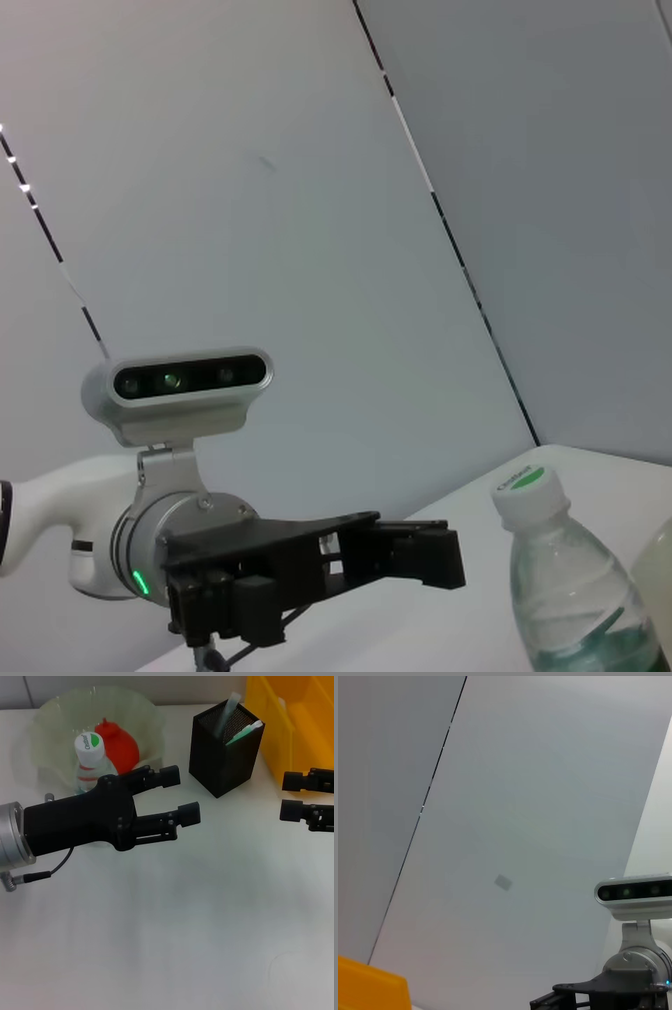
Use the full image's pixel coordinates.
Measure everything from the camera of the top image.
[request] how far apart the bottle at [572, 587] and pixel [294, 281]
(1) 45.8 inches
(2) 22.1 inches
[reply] (2)
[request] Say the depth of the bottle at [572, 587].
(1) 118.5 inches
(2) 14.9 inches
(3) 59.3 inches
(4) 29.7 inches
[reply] (2)
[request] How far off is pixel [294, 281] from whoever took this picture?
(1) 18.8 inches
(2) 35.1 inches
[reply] (2)
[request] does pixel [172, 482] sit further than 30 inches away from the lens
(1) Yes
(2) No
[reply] (2)
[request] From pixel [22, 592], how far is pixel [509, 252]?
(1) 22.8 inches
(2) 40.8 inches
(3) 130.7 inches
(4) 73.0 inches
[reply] (1)
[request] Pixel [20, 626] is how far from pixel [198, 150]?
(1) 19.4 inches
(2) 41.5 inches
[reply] (1)
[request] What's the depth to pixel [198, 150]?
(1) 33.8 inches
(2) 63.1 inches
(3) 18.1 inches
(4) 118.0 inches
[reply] (1)
